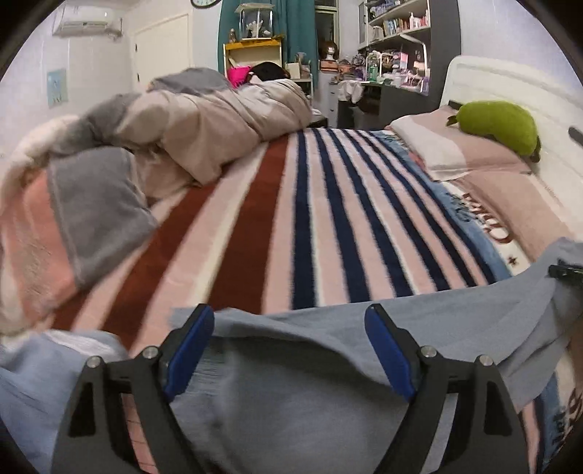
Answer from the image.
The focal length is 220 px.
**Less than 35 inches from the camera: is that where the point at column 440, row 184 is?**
Yes.

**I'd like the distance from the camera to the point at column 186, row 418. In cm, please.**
Depth: 14.4 centimeters.

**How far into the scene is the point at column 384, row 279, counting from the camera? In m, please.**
It's roughly 0.290 meters from the lens.

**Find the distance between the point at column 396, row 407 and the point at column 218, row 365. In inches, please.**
I get 7.2 inches.

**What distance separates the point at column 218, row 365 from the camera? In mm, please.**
It's roughly 195 millimeters from the lens.

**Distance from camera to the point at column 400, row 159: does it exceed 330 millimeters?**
Yes.

